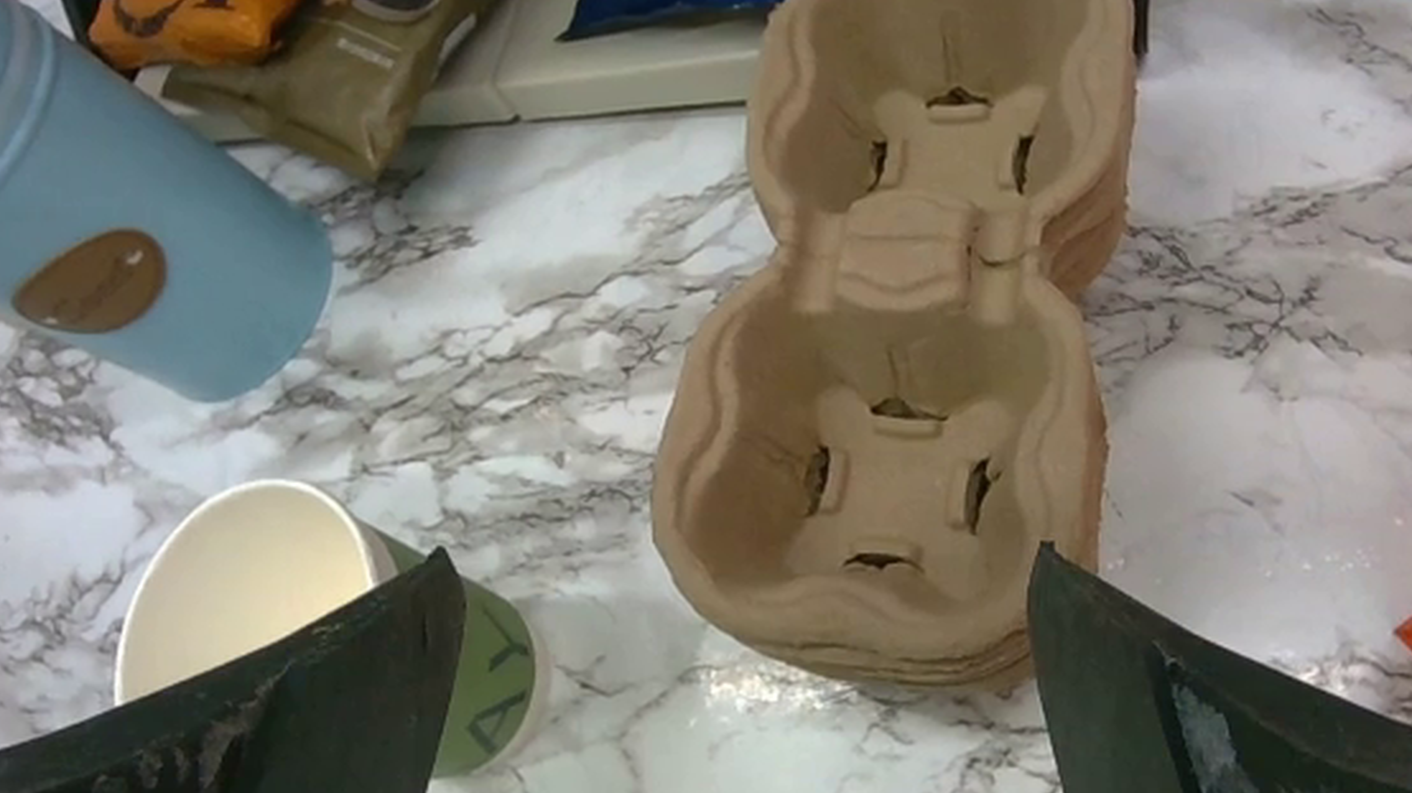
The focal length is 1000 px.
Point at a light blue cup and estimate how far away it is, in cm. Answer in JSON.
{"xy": [115, 235], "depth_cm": 36.7}
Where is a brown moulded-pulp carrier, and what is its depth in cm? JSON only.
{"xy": [885, 424], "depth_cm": 28.7}
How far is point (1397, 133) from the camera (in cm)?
32.1
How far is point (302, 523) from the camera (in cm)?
29.1
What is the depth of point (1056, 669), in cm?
13.7
